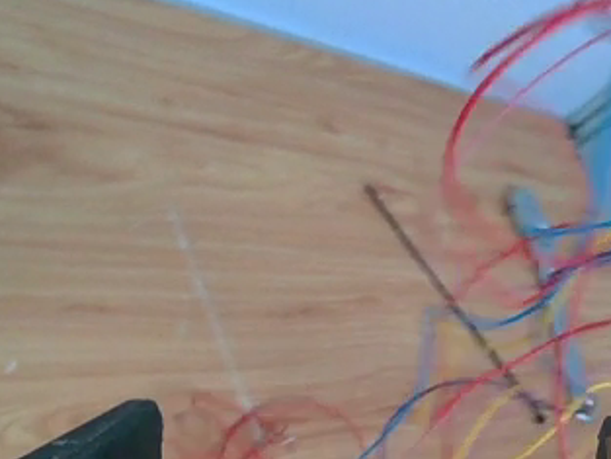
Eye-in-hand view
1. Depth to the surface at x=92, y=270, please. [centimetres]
Roughly 45.5 cm
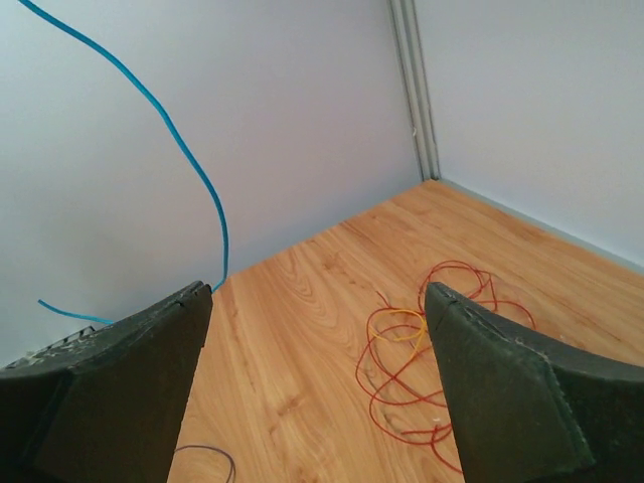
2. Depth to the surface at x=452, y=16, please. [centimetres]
Roughly 58.2 cm
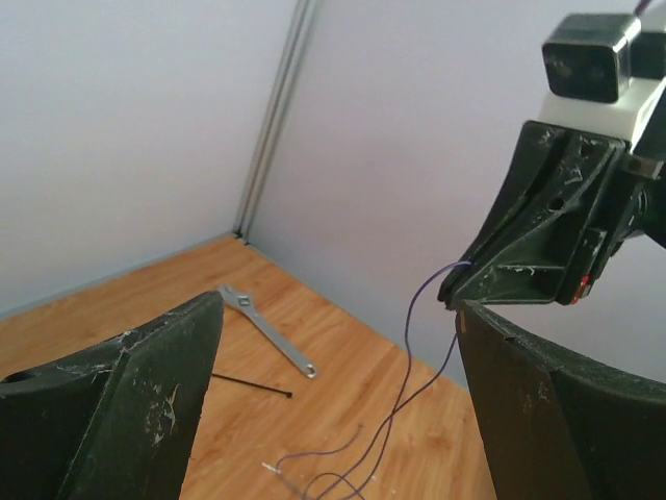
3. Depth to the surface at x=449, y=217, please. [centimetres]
Roughly 78.1 cm
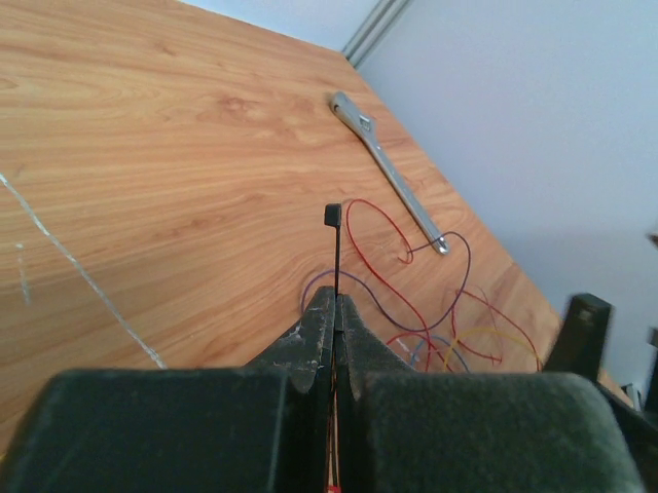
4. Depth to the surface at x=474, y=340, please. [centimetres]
Roughly 38.5 cm
